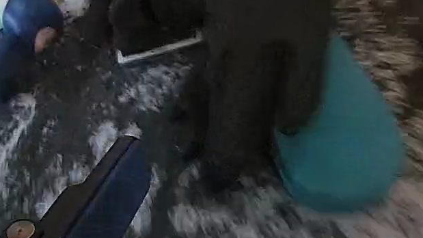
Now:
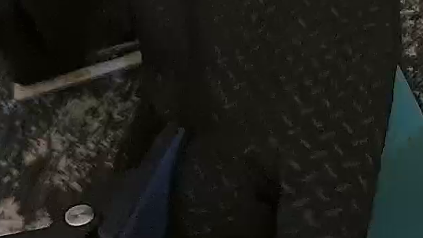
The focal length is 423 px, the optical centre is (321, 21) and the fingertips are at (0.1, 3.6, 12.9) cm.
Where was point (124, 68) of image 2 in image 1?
[190, 44]
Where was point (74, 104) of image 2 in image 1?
[152, 70]
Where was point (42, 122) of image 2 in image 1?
[131, 80]
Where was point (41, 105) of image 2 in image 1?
[130, 73]
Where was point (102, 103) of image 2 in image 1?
[171, 68]
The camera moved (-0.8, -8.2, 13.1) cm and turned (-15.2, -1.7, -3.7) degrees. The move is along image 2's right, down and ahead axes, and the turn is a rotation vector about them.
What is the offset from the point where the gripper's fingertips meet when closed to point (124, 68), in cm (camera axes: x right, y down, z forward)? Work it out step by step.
In image 1: (190, 44)
Lens distortion: noticeable, but triangulation still works here
Without the rotation = (190, 44) rotated by (15.2, 1.7, 3.7) degrees = (203, -78)
Parallax in y = -78 - 68 = -146 px
Pixels from centre = -78 - 21 = -99 px
Depth = (focal length * move down - pixels from centre * move ahead) / parallax = (423 * (-8.2) - (-99) * 13.1) / (-146) = (-3468.6 - (-1296.9)) / (-146) = -2171.7 / (-146) = 14.9 cm
Right of the camera ≈ -7.6 cm
Down from the camera ≈ 1.8 cm
From the fingertips = (right, down, depth) - fingertips = (-7.6, 1.8, 14.9) - (0.1, 3.6, 12.9) = (-7.7, -1.8, 2.0) cm
Between the fingers? no
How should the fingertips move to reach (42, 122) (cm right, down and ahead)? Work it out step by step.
In image 1: (131, 80)
Lens distortion: too large to triangulate
Estimated depth ≈ 14.3 cm
Right of the camera ≈ -11.5 cm
Down from the camera ≈ 4.2 cm
From the fingertips = (right, down, depth) - fingertips = (-11.5, 4.2, 14.3) - (0.1, 3.6, 12.9) = (-11.6, 0.6, 1.4) cm
Between the fingers? no
